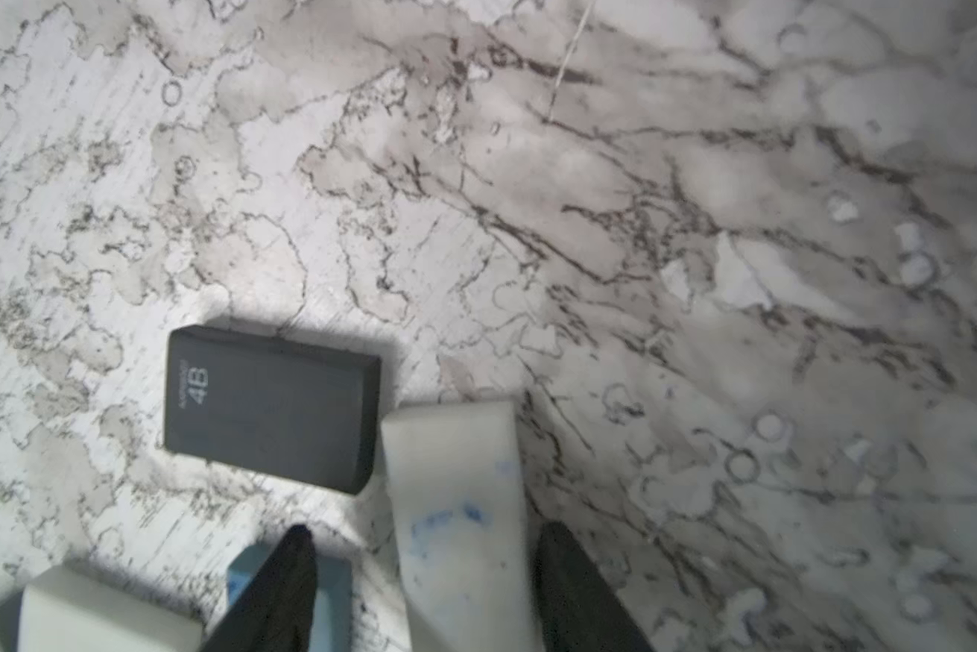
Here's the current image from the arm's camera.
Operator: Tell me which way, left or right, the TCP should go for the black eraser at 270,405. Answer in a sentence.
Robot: The lateral correction needed for the black eraser at 270,405 is to the left.
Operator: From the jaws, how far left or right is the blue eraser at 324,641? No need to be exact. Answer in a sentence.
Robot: For the fingers to line up with the blue eraser at 324,641, the hand should shift 2 centimeters left.
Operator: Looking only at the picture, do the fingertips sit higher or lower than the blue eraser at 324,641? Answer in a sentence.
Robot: In the picture, the fingertips appear higher than the blue eraser at 324,641.
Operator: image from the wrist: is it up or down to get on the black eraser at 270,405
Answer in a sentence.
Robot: Per the wrist feed, pointing the jaws at the black eraser at 270,405 needs a move up.
